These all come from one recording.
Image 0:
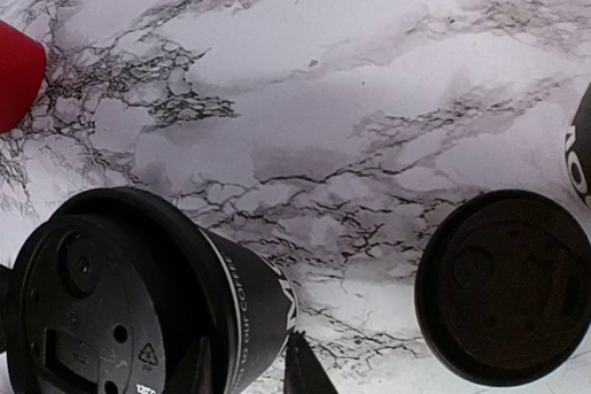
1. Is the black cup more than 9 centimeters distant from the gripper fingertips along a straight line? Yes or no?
no
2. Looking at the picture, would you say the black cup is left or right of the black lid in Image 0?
left
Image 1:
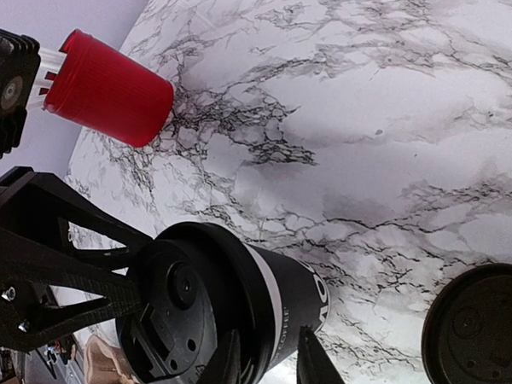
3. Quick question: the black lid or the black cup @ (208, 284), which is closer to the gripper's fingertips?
the black cup
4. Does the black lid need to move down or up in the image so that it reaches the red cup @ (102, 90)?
up
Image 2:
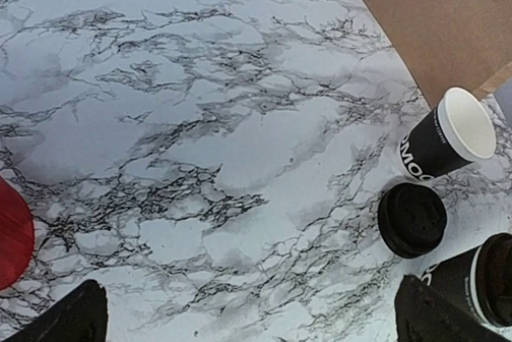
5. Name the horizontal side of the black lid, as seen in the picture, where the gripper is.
left
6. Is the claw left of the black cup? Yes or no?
yes
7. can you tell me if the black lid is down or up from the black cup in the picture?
up
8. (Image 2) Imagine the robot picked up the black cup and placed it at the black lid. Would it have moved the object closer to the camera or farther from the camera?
farther
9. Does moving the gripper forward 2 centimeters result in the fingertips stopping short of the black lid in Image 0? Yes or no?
yes
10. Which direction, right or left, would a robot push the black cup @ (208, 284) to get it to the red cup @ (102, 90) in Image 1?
left
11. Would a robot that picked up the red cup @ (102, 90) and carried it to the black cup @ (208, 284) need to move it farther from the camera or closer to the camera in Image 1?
closer
